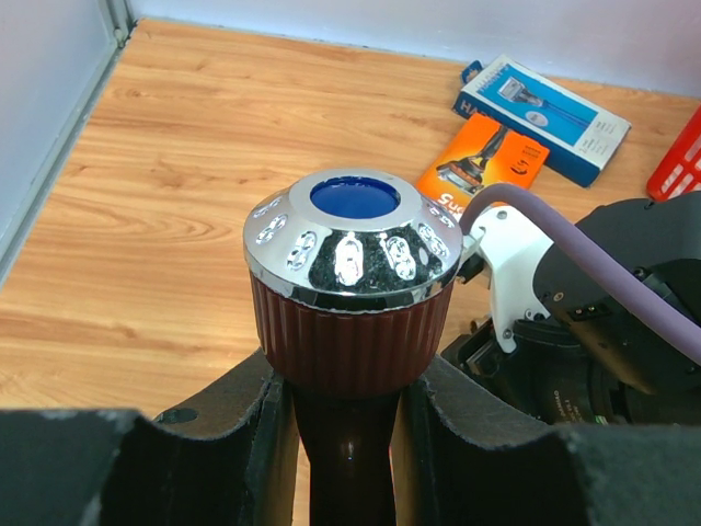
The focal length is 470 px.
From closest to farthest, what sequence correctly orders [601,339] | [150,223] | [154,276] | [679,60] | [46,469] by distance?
[46,469], [601,339], [154,276], [150,223], [679,60]

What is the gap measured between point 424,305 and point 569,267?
122 millimetres

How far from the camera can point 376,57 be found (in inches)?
25.41

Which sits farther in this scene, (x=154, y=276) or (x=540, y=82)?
(x=540, y=82)

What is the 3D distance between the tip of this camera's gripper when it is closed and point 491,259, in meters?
0.127

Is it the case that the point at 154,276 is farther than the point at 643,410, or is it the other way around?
the point at 154,276

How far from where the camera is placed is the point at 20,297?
392 millimetres

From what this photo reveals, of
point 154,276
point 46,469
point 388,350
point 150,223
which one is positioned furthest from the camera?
point 150,223

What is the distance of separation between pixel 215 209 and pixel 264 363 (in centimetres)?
39.1

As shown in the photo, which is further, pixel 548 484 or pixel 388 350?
pixel 388 350

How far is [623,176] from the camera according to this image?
1.883ft

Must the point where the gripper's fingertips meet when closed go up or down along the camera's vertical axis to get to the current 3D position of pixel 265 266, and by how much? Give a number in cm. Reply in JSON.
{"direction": "up", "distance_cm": 1.8}

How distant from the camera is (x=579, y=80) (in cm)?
69.0

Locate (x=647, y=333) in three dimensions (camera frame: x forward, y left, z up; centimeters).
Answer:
(15.7, -10.0, -2.4)

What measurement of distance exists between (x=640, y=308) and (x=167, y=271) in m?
0.379

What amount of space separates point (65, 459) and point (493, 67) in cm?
66.7

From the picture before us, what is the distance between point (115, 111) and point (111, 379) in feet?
1.036

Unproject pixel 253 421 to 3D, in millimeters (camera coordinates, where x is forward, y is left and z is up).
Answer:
(70, 14, -24)

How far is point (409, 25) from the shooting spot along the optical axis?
0.653 metres

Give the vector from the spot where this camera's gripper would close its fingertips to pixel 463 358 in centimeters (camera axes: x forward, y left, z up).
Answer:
(11.8, -6.5, -3.5)

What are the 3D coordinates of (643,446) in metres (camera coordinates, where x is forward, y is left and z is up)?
(0.033, -0.021, -0.013)

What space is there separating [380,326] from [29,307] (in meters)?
0.414

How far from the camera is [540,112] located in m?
0.576

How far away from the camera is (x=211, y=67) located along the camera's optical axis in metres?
0.590

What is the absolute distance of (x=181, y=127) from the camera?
0.525 m

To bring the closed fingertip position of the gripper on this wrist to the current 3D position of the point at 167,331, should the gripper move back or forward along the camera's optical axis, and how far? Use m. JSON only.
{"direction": "forward", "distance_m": 0.243}

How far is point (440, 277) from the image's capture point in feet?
0.248
